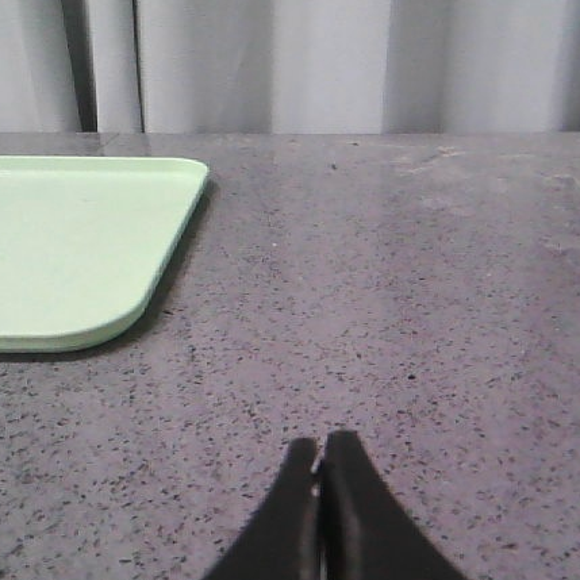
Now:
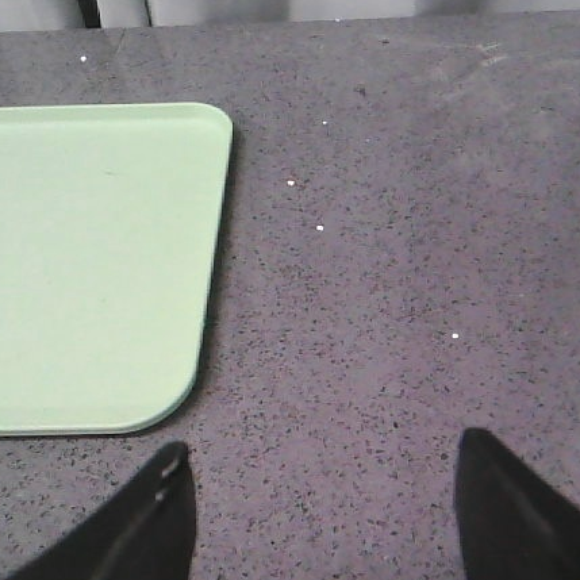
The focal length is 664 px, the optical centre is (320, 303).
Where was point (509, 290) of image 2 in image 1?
[476, 272]
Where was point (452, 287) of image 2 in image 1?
[419, 270]
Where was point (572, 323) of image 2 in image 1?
[543, 292]
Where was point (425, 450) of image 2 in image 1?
[391, 373]
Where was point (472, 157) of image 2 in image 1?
[436, 200]
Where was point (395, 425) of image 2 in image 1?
[358, 355]
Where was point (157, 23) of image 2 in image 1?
[149, 131]
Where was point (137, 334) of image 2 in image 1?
[85, 290]
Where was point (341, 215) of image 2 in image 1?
[308, 229]
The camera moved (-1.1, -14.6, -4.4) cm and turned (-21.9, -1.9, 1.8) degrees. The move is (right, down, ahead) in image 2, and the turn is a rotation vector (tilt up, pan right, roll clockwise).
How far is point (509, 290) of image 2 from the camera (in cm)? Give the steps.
In image 1: (476, 272)
Lens distortion: small
Corrected for the turn = (476, 272) rotated by (21.9, 1.9, -1.8) degrees = (511, -8)
Disparity in y = -8 - 290 = -298 px
Pixels from centre = -8 - 303 = -311 px
Depth = (focal length * move down - pixels from centre * move ahead) / disparity = (664 * (-14.6) - (-311) * (-4.4)) / (-298) = (-9694.4 - 1368.4) / (-298) = -11062.8 / (-298) = 37.1 cm
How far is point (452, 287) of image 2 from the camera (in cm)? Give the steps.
In image 1: (419, 270)
Lens distortion: small
Corrected for the turn = (419, 270) rotated by (21.9, 1.9, -1.8) degrees = (448, -8)
Disparity in y = -8 - 287 = -295 px
Pixels from centre = -8 - 303 = -311 px
Depth = (focal length * move down - pixels from centre * move ahead) / disparity = (664 * (-14.6) - (-311) * (-4.4)) / (-295) = (-9694.4 - 1368.4) / (-295) = -11062.8 / (-295) = 37.5 cm
